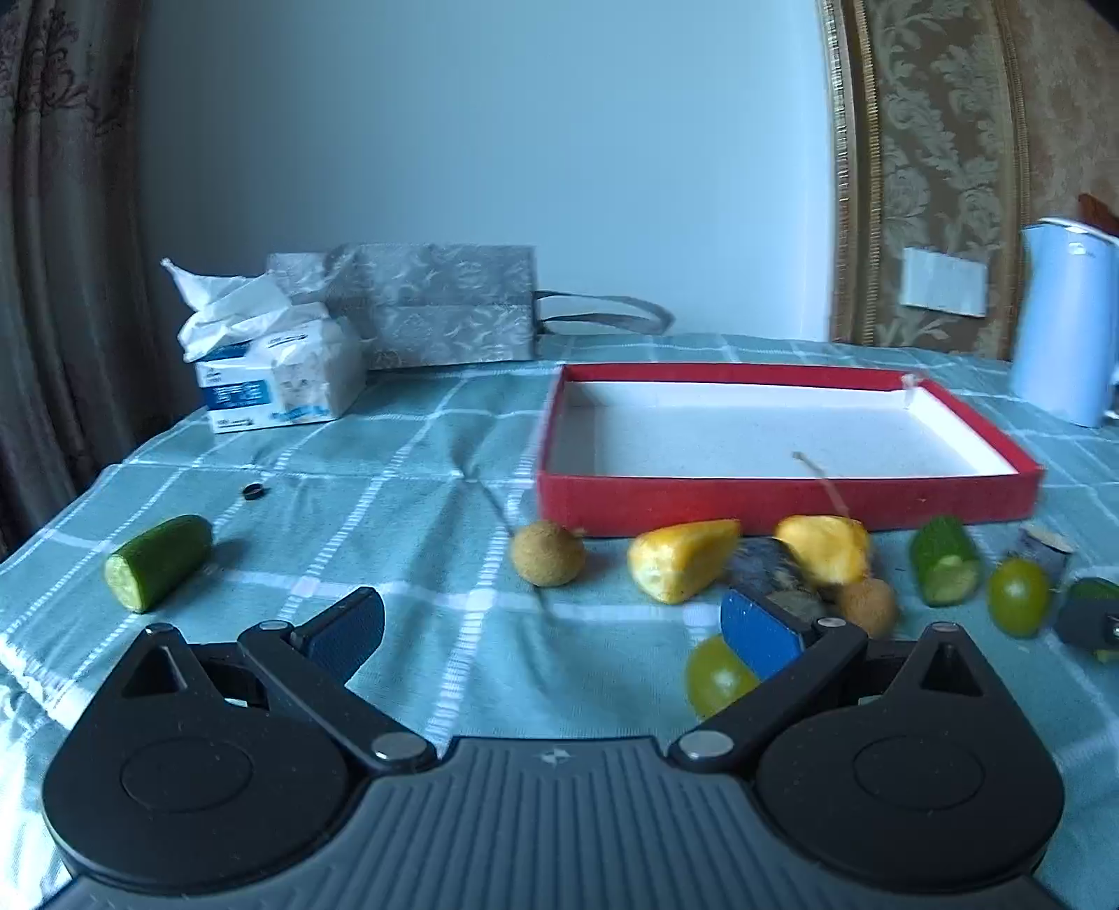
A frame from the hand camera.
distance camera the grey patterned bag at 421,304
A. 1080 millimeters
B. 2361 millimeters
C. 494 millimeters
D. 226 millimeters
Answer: C
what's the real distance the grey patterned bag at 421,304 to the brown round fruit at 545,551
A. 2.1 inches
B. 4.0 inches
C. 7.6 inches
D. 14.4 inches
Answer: D
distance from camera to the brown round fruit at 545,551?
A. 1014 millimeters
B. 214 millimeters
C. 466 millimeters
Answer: B
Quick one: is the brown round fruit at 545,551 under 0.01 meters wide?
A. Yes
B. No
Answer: B
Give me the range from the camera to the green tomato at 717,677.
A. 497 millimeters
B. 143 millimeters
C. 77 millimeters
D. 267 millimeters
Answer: B
